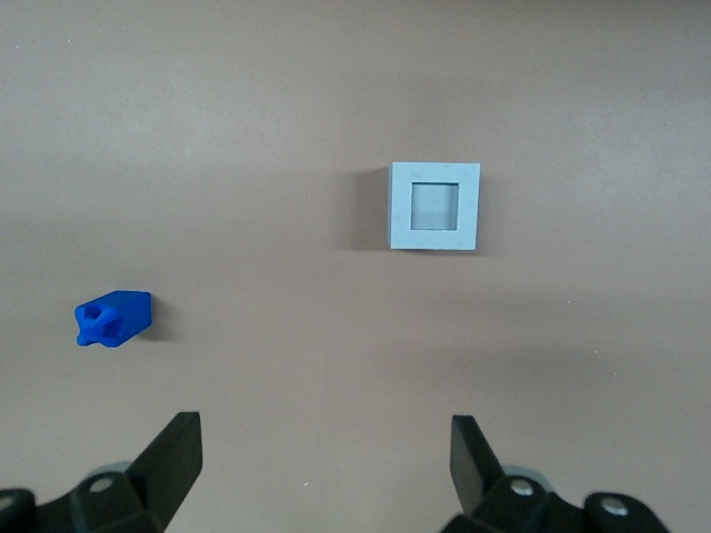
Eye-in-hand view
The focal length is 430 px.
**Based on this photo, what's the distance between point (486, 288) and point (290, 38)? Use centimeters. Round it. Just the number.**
38

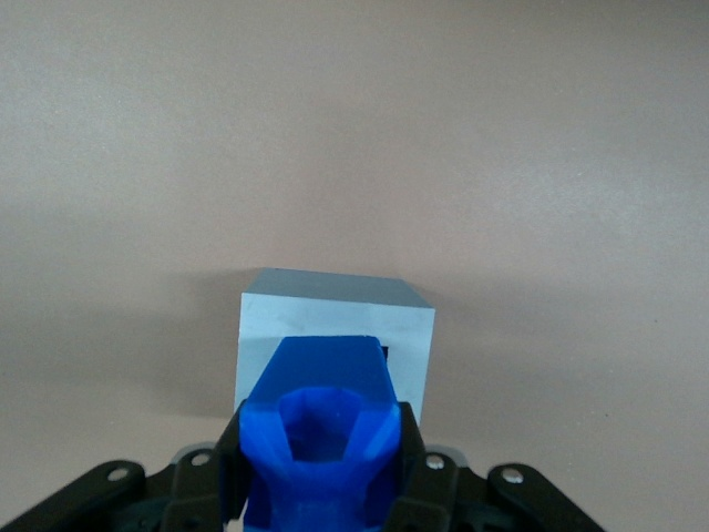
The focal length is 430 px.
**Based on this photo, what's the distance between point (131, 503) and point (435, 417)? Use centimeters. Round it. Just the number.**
23

